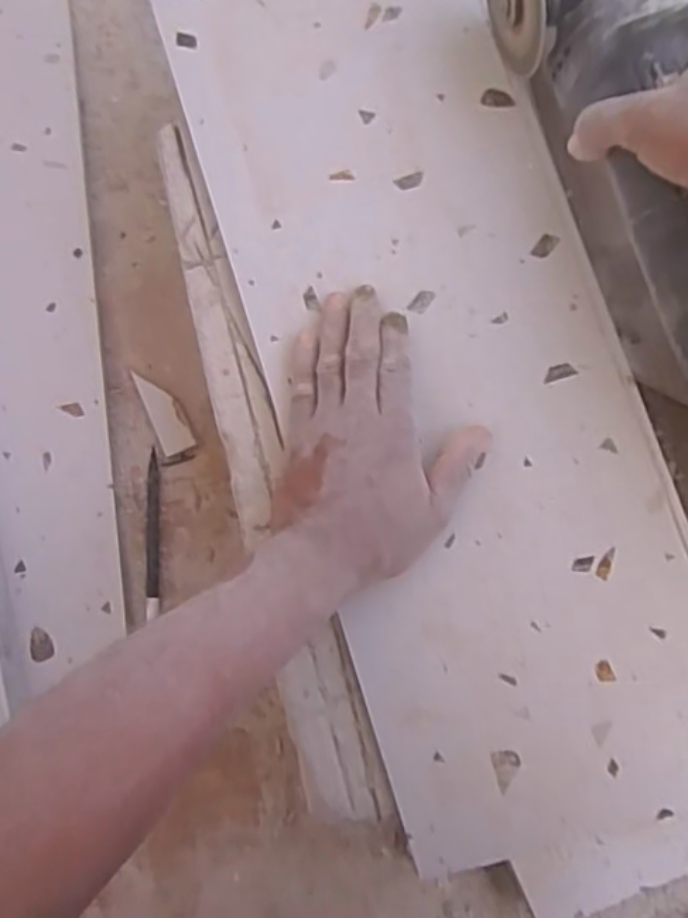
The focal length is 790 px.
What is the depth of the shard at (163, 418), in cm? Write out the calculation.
Opposite edges: (137, 372), (170, 464)
Actual size ≈ 7.4 cm
Apparent size = √((170 - 137)² + (464 - 372)²) = 98 px
Depth = focal length × actual size / apparent size = 790 × 7.4 / 98 = 59.7 cm
